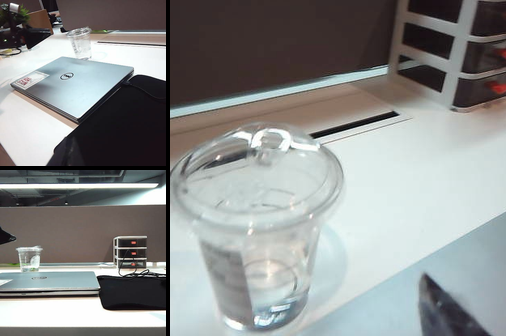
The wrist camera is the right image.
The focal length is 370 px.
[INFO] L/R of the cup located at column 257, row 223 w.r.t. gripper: Left
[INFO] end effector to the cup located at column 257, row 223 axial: 7 cm
